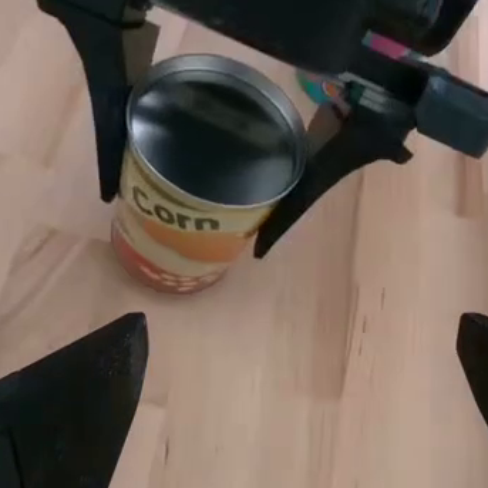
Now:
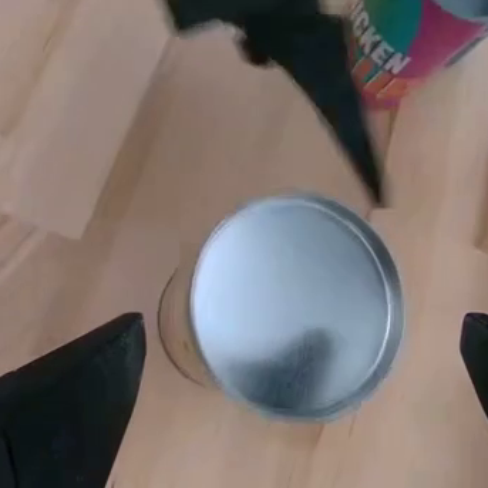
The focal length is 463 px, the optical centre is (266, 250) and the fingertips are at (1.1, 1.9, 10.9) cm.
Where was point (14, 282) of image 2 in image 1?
[66, 281]
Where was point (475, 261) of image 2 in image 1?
[460, 227]
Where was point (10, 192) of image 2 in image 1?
[55, 210]
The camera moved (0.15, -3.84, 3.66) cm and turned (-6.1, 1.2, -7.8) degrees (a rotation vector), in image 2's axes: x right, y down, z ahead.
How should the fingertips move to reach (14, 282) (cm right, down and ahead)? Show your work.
Match in image 1: (66, 281)
Lens distortion: small
With the camera's turn undone = (66, 281) rotated by (6.1, -1.2, 7.8) degrees = (55, 203)
Disparity in y = 203 - 282 = -79 px
Pixels from centre = 203 - 250 = -47 px
Depth = (focal length * move down - pixels from centre * move ahead) / disparity = (463 * (-3.84) - (-47) * 3.66) / (-79) = (-1777.92 - (-172.02)) / (-79) = -1605.9 / (-79) = 20.3 cm
Right of the camera = (x - centre x) * depth / focal length = (14 - 266) * 20.3 / 463 = -11.0 cm
Down from the camera = (y - centre y) * depth / focal length = (282 - 250) * 20.3 / 463 = 1.4 cm
From the fingertips = (right, down, depth) - fingertips = (-11.0, 1.4, 20.3) - (1.1, 1.9, 10.9) = (-12.1, -0.5, 9.4) cm
Between the fingers? no
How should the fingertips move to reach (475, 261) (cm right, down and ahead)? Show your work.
Match in image 1: (460, 227)
Lens distortion: small
With the camera's turn undone = (460, 227) rotated by (6.1, -1.2, 7.8) degrees = (455, 204)
Disparity in y = 204 - 261 = -57 px
Pixels from centre = 204 - 250 = -46 px
Depth = (focal length * move down - pixels from centre * move ahead) / disparity = (463 * (-3.84) - (-46) * 3.66) / (-57) = (-1777.92 - (-168.36)) / (-57) = -1609.56 / (-57) = 28.2 cm
Right of the camera = (x - centre x) * depth / focal length = (475 - 266) * 28.2 / 463 = 12.7 cm
Down from the camera = (y - centre y) * depth / focal length = (261 - 250) * 28.2 / 463 = 0.7 cm
From the fingertips = (right, down, depth) - fingertips = (12.7, 0.7, 28.2) - (1.1, 1.9, 10.9) = (11.6, -1.2, 17.3) cm
Between the fingers? no
